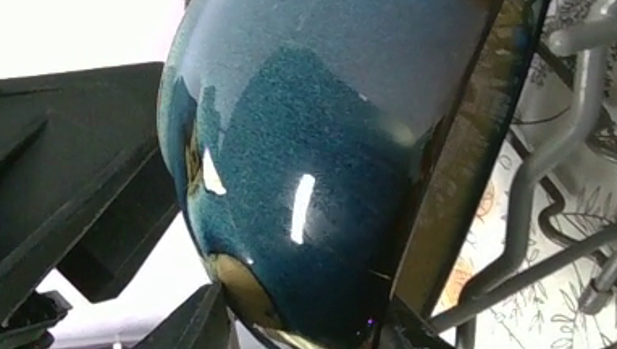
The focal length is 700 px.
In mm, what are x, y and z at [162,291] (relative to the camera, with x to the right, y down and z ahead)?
(-147, 118, 695)

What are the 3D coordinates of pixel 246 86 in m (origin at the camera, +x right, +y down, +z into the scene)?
(-0.010, -0.015, 0.118)

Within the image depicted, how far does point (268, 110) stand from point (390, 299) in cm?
4.0

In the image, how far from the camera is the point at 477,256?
246 millimetres

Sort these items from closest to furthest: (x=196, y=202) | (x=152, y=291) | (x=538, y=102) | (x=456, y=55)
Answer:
1. (x=456, y=55)
2. (x=196, y=202)
3. (x=538, y=102)
4. (x=152, y=291)

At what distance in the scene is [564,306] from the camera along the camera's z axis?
0.202 meters

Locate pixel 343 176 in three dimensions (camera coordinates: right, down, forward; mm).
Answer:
(5, 0, 109)

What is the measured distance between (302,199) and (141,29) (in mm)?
467

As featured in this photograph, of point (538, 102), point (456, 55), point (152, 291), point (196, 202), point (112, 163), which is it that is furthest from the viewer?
point (152, 291)

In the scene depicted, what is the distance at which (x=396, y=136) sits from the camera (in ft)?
0.345

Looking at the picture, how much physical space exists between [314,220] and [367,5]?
0.113 feet

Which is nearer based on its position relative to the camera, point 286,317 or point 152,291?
point 286,317

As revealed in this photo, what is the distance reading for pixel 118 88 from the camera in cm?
16.5

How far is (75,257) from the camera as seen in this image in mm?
218

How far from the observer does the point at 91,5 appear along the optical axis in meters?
0.525

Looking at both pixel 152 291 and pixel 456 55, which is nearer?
pixel 456 55

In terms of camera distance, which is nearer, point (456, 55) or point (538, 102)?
point (456, 55)

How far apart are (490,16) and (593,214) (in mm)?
104

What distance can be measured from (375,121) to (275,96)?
18 millimetres

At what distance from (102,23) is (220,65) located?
44.6 cm

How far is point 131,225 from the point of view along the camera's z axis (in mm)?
216

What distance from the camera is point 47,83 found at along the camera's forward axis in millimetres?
166

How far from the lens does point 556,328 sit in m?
0.206
